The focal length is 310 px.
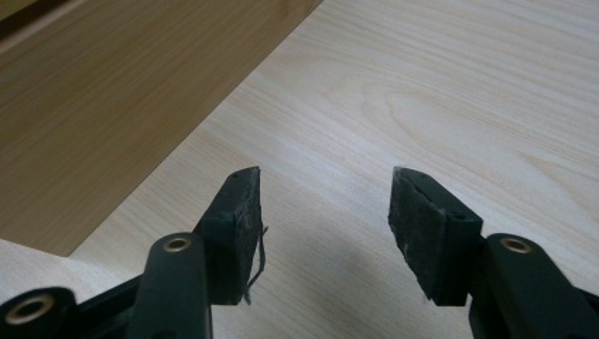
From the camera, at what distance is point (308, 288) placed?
0.12 m

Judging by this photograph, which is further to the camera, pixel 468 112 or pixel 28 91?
pixel 468 112

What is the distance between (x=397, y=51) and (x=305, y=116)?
0.234ft

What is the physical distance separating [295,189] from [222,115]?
57 mm

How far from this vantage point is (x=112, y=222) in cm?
13.2

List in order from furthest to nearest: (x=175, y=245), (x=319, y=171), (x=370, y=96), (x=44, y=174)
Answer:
1. (x=370, y=96)
2. (x=319, y=171)
3. (x=44, y=174)
4. (x=175, y=245)

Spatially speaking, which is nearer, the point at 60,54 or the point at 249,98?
the point at 60,54

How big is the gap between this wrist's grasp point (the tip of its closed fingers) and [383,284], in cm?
4.5

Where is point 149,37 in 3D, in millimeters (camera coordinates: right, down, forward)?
(-53, -47, 108)

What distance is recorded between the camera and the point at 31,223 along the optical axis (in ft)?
0.34

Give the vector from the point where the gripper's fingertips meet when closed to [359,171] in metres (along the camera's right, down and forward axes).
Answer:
(0.019, -0.005, 0.029)

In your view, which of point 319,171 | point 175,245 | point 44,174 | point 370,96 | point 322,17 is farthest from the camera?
point 322,17

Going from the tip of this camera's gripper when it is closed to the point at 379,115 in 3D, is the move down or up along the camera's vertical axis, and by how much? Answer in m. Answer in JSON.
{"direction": "up", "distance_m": 0.034}

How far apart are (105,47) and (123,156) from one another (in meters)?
0.04

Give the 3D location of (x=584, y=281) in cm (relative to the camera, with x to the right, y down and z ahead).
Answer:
(10.7, 4.2, 11.5)

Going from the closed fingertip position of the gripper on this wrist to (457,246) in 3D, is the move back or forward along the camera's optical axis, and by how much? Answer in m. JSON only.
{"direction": "back", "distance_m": 0.045}

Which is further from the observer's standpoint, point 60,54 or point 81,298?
point 81,298

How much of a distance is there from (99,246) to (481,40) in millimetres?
227

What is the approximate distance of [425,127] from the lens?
15.2 centimetres

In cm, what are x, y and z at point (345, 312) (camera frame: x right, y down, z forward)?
(1.7, 5.3, 11.3)

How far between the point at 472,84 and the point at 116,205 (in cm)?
18.7

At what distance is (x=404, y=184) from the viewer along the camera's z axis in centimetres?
8.6

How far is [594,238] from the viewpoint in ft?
0.40

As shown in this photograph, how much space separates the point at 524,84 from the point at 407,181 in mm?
130

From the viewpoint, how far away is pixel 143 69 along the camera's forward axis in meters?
0.11

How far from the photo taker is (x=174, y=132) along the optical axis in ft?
0.47

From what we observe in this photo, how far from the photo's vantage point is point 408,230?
8.4cm
